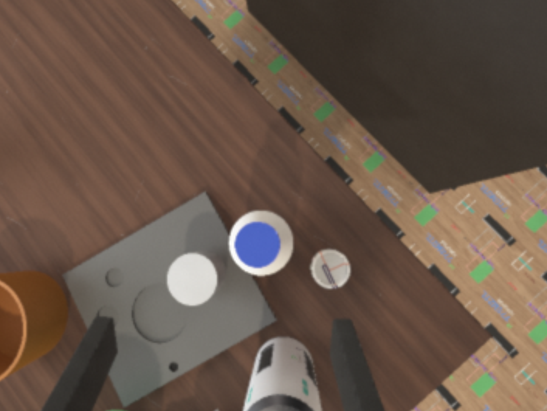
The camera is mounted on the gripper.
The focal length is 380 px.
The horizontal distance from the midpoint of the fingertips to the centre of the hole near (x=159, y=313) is 0.10 metres.
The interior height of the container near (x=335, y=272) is 0.01 metres.
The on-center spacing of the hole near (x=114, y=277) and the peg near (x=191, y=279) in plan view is 0.09 metres.
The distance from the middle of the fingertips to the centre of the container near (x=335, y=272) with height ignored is 0.06 metres.
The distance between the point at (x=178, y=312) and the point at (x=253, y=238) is 0.16 metres.
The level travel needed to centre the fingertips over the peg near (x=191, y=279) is 0.05 metres.
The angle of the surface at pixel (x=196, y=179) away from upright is 90 degrees.
